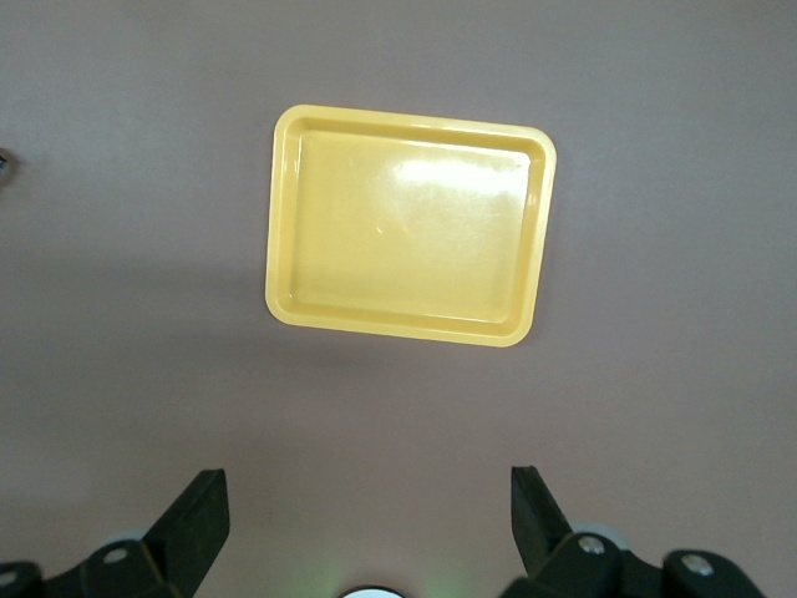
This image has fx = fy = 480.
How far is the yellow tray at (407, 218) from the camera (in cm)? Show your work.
Actual span ≈ 32.8 cm
Edges: (271, 211), (543, 240)
Apparent span = √((543 - 271)² + (240 - 211)²) = 274 px
Depth = focal length · actual span / apparent span = 480 · 32.8 / 274 = 57.5 cm
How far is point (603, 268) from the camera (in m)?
0.600
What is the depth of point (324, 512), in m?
0.675
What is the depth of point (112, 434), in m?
0.668
